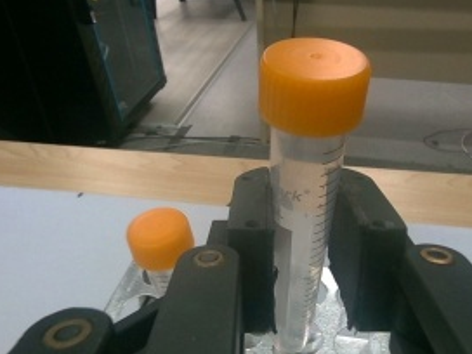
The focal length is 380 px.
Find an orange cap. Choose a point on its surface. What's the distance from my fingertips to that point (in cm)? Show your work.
Where the fingertips would meet: at (303, 226), depth ≈ 11.2 cm
Orange cap: at (313, 70), depth ≈ 5.9 cm
Forward = object depth − fingertip depth = 5.9 − 11.2 = -5.3 cm
Right of the fingertips ≈ -0.3 cm
Down from the fingertips ≈ -2.7 cm
Straight-line distance = √(forward² + right² + down²) = √((-5.3)² + (-0.3)² + (-2.7)²) = 6.0 cm
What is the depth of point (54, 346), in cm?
5.4
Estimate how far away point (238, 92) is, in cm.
207.6
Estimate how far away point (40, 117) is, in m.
1.31
